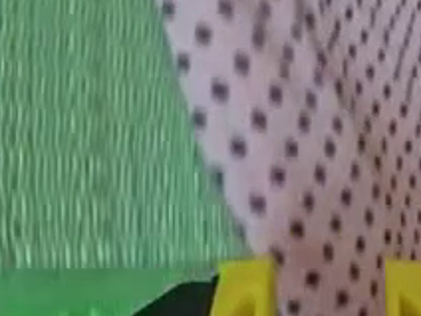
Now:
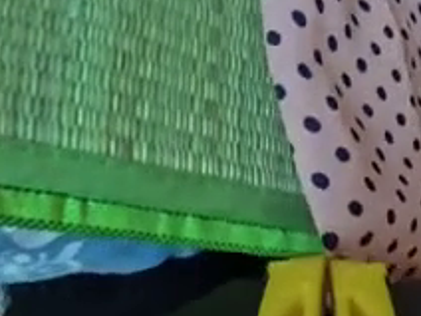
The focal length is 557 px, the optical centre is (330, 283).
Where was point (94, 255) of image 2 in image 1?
out of view
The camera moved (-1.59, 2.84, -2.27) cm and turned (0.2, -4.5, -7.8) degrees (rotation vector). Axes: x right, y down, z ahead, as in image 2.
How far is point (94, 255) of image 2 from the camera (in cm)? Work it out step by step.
Same point in image 1: out of view, so can't triangulate
Depth by eye ~ 23.1 cm
